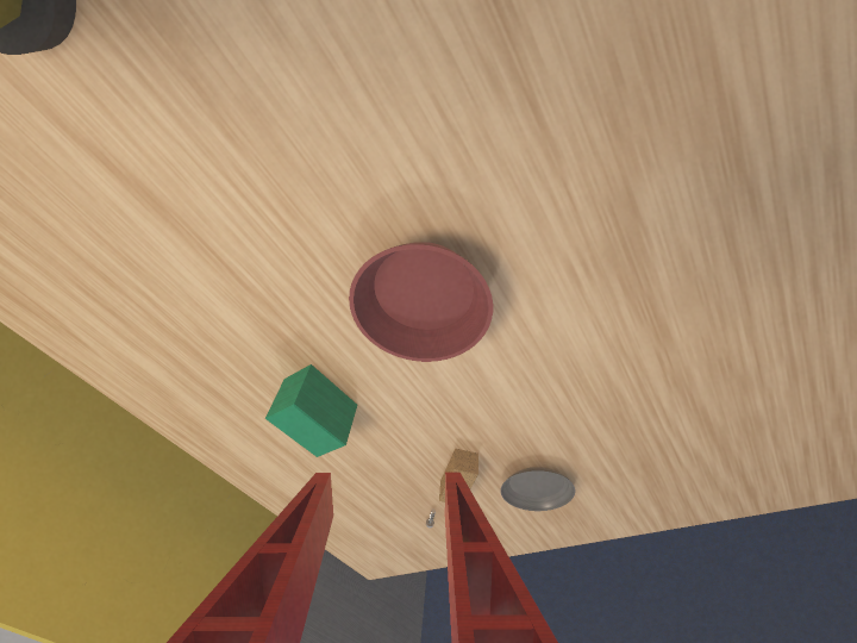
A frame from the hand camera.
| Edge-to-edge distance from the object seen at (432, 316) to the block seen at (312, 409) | 9.3 centimeters |
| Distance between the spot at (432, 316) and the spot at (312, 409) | 14.3 centimeters |
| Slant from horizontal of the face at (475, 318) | 65° |
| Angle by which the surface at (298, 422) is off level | 0° |
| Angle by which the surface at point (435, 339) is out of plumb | 26° |
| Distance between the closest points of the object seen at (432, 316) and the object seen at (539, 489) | 20.1 centimeters |
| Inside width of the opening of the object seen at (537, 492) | 8.2 centimeters |
